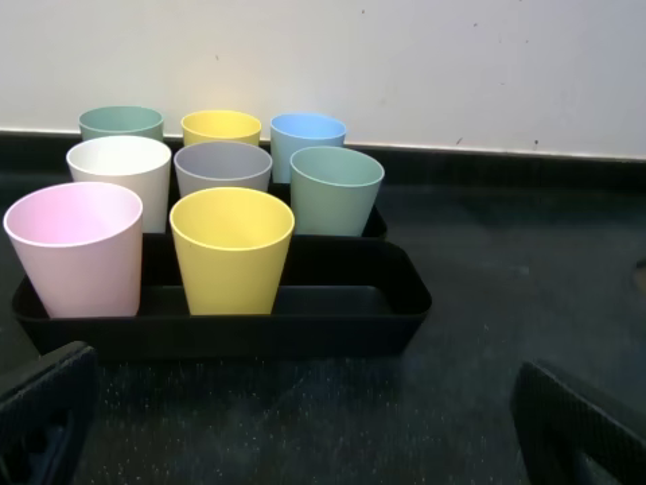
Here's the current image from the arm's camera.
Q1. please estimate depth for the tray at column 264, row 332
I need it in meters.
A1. Roughly 0.269 meters from the viewpoint.

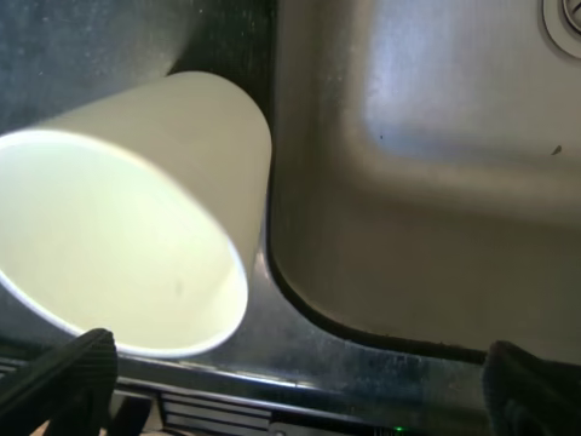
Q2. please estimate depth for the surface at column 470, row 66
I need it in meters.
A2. Roughly 0.183 meters from the viewpoint.

